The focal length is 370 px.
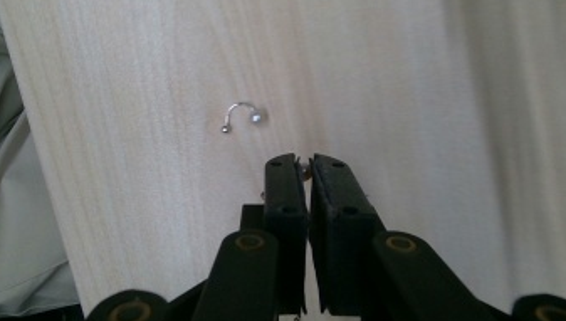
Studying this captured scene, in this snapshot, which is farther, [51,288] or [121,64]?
[51,288]

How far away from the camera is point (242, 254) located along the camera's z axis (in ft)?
0.21

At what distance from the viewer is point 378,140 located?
12.9 centimetres

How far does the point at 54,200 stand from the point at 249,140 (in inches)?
3.08

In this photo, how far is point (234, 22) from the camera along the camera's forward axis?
0.12 meters

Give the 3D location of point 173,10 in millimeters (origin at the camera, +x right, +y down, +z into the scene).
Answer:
(-38, -52, 124)

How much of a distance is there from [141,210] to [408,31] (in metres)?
0.11

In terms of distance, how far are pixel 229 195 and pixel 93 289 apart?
0.218 feet

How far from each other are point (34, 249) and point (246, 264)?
0.731 ft

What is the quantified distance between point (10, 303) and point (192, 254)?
18.2 cm

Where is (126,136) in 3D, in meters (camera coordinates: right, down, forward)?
(-0.057, -0.009, 0.131)

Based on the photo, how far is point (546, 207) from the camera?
0.429 feet

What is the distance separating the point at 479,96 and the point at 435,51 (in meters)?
0.02

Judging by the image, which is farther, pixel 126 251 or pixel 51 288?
pixel 51 288

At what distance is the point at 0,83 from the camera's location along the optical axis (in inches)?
9.04

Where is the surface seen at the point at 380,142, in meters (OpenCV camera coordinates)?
(0.034, -0.006, 0.129)

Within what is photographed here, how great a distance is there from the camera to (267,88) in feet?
0.42

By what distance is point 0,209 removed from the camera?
0.23 m

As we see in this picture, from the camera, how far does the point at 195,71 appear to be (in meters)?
0.13

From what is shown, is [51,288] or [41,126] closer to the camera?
[41,126]

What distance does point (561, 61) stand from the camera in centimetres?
12.4
